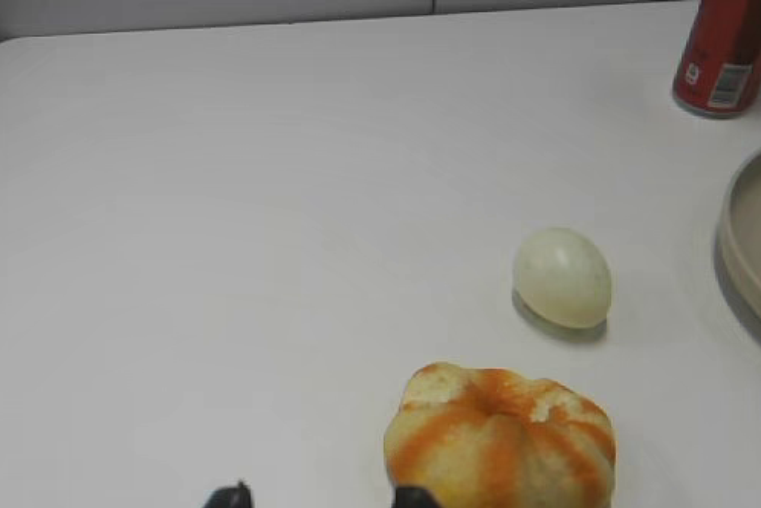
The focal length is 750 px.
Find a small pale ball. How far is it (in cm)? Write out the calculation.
Position in the image: (561, 276)
Edge pixels: (563, 228), (563, 331)
Size in pixels = 331 - 228 = 103 px
Physical size ~ 5.2 cm
Distance = focal length * physical size / size in pixels = 750 * 5.2 / 103 = 37.9 cm
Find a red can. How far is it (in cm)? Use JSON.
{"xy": [728, 52], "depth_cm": 46.7}
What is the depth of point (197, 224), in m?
0.472
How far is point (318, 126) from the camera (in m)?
0.527
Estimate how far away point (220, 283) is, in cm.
43.7
